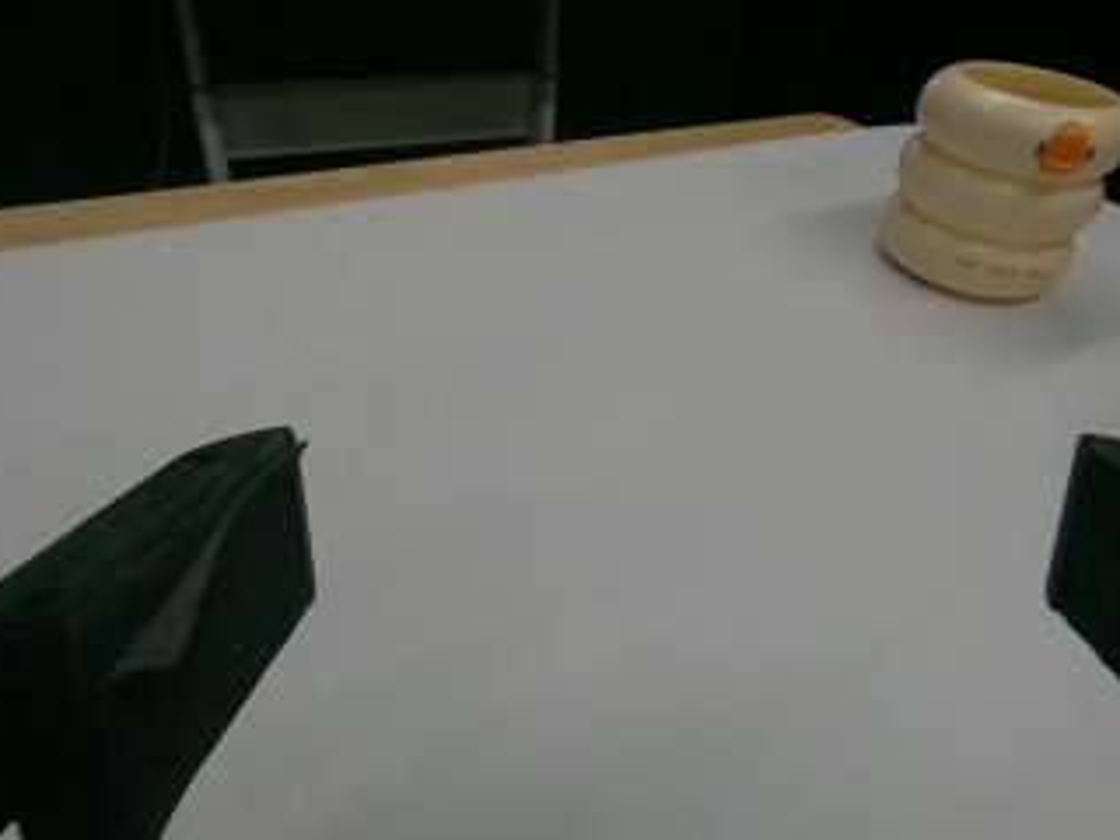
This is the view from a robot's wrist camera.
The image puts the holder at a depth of thirty-six centimetres.
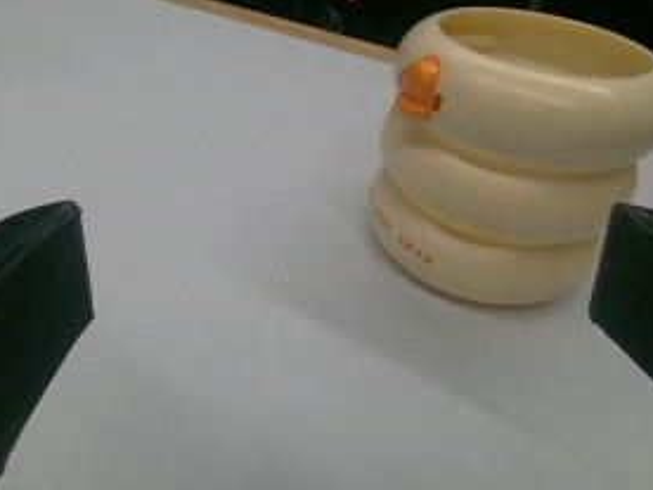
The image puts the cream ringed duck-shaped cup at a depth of seventeen centimetres.
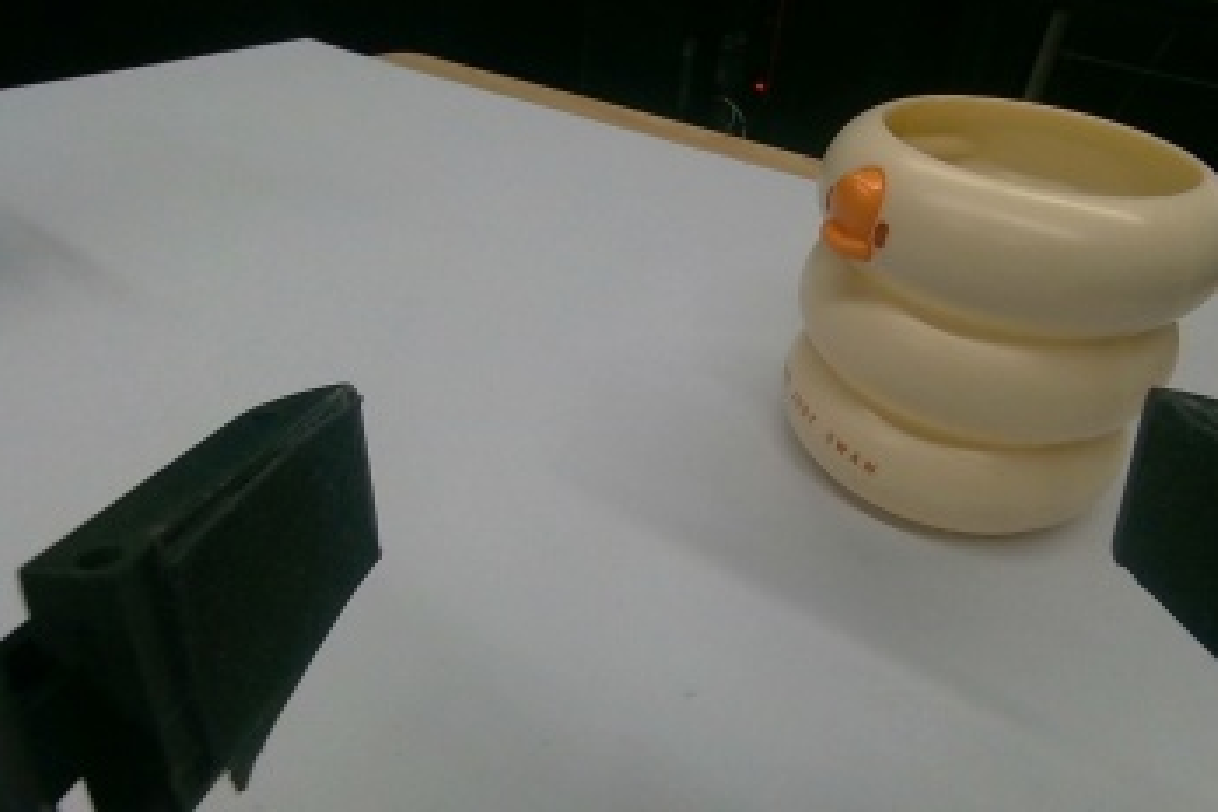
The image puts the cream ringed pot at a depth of seventeen centimetres.
